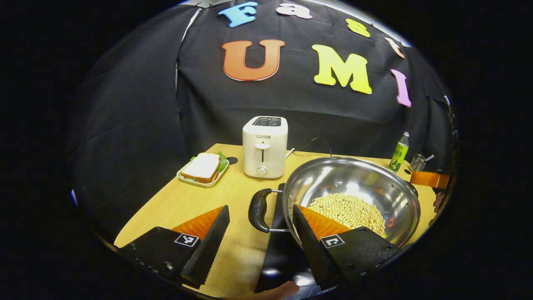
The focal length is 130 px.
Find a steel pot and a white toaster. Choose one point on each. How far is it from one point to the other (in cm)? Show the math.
Steel pot: at (332, 174), depth ≈ 26.2 cm
White toaster: at (265, 130), depth ≈ 32.0 cm
Difference in the image plane ≈ 18.6 cm
Depth difference = 32.0 - 26.2 = 5.8 cm
Total distance = √(difference in the image plane² + depth difference²) = √(18.6² + 5.8²) = 19.5 cm
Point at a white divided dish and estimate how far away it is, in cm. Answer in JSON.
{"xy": [210, 184], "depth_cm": 30.8}
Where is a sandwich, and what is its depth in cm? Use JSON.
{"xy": [204, 168], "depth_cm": 33.4}
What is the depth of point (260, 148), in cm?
32.3
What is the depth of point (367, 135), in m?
0.57
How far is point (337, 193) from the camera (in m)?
0.25
